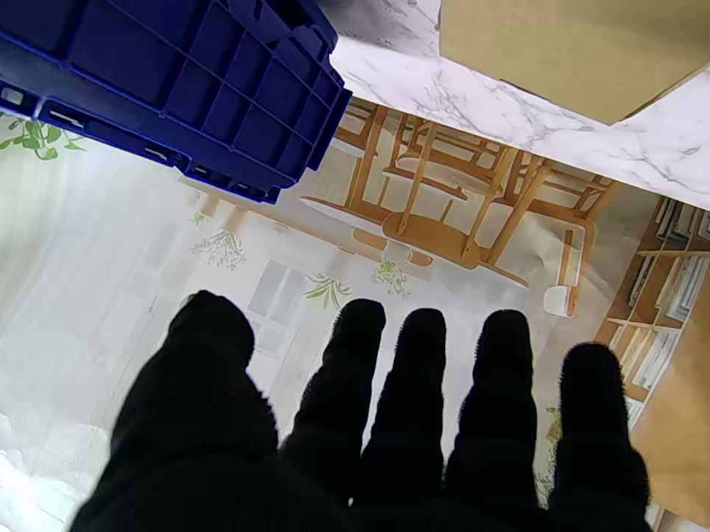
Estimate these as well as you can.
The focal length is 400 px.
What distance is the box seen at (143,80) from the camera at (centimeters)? ~18.9 centimeters
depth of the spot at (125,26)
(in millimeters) ~173 millimeters
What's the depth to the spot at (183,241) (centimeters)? ~75.7 centimeters
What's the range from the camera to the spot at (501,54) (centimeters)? ~19.3 centimeters
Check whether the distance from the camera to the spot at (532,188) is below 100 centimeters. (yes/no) Yes
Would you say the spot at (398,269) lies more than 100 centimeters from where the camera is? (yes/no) No
